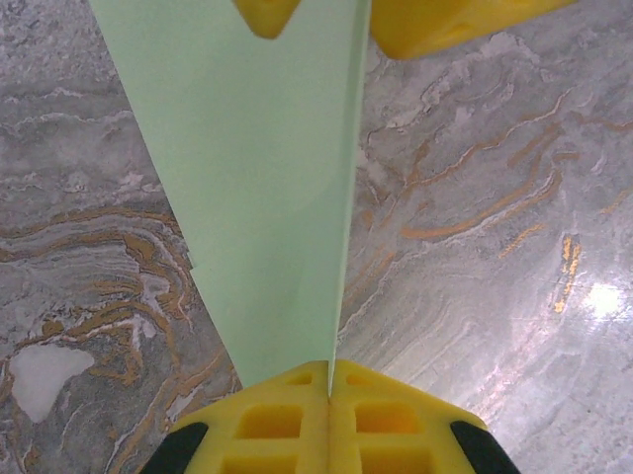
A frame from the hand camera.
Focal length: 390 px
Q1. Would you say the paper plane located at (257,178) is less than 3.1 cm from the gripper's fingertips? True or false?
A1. False

